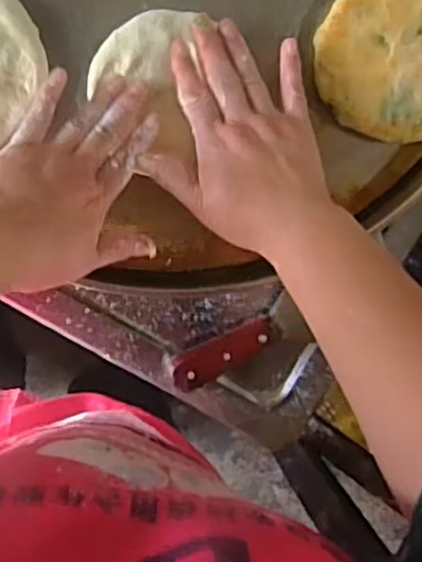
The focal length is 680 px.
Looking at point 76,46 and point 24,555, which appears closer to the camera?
point 24,555

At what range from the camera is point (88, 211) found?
448mm

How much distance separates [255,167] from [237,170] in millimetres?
12

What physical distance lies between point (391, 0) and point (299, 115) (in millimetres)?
119

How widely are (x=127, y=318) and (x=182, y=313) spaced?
4.7 centimetres

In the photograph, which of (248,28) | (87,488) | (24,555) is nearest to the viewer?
(24,555)

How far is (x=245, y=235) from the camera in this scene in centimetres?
46.0

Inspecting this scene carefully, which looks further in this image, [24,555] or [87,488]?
[87,488]

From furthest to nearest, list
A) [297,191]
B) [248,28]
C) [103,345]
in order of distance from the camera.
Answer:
1. [103,345]
2. [248,28]
3. [297,191]

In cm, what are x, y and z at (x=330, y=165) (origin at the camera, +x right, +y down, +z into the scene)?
(9.3, -9.2, 54.2)

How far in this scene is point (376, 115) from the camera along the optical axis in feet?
1.713

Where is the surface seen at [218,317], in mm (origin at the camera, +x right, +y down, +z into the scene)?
(5, 28, 592)

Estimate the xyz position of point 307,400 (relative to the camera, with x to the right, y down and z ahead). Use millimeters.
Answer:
(78, 97, 613)

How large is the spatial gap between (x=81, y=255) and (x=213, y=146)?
0.120 m

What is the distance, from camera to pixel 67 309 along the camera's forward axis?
0.556 m

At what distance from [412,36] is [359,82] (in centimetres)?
5.1

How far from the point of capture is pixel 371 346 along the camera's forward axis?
40.7 centimetres

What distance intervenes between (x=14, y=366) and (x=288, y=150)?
85.6 cm

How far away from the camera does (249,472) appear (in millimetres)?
1391

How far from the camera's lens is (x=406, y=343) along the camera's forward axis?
0.393 metres

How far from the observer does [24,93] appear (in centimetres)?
46.9

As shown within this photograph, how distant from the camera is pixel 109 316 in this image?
56.3 centimetres

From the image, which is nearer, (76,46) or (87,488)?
(87,488)
